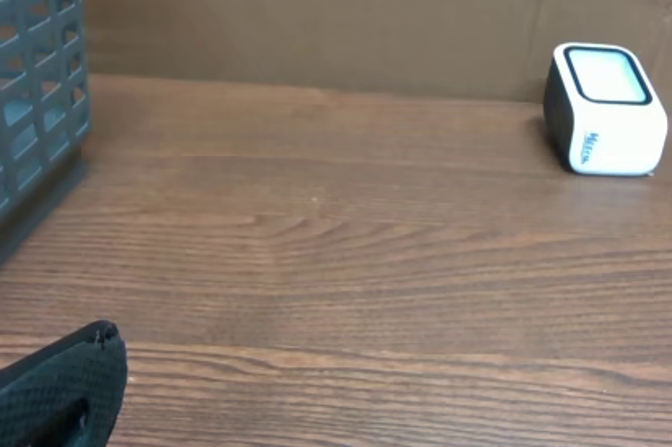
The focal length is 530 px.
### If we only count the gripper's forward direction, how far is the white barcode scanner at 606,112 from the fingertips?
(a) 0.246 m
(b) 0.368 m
(b)

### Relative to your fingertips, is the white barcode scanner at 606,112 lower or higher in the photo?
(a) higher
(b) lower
(a)

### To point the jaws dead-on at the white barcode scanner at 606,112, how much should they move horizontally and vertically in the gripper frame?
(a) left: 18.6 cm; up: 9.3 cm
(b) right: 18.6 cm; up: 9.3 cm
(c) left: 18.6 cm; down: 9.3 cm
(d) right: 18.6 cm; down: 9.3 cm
(d)

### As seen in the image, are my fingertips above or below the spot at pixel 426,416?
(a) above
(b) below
(a)

